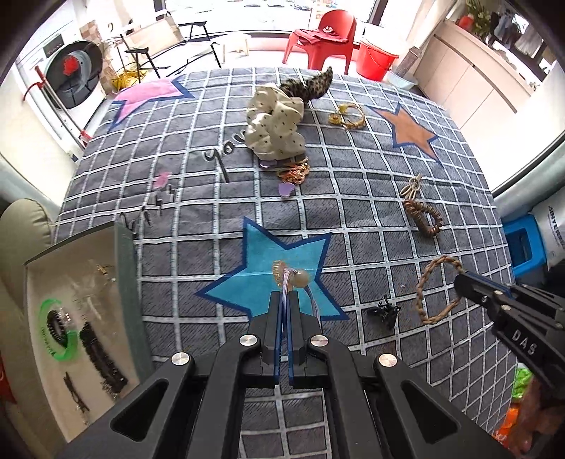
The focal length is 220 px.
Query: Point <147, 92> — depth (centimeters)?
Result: Roughly 28.3 centimeters.
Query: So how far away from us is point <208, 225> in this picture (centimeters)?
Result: Roughly 20.9 centimeters.
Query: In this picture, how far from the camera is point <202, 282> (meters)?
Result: Roughly 0.191 meters.
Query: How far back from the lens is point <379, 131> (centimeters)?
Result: Roughly 28.6 centimeters.
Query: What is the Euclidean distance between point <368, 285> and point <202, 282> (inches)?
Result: Roughly 6.4 inches.
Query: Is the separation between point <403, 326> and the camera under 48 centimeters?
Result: Yep.
